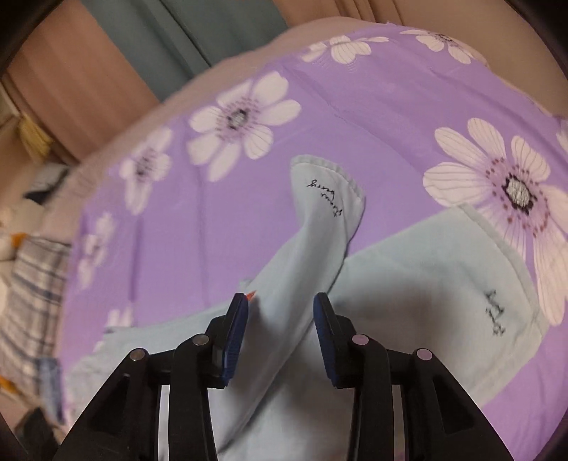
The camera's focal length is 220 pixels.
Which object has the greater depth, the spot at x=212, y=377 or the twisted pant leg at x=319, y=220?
the twisted pant leg at x=319, y=220
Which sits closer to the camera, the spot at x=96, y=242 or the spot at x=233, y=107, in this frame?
the spot at x=233, y=107
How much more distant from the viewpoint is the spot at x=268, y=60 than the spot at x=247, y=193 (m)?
~0.256 meters
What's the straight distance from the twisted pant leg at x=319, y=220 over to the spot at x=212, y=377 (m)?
~0.115 meters
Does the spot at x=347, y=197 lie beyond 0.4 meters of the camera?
nope
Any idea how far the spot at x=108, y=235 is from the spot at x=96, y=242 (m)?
~0.103 meters
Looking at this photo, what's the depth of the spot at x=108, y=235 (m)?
~0.451 meters
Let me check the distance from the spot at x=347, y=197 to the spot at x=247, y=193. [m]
~0.129 meters
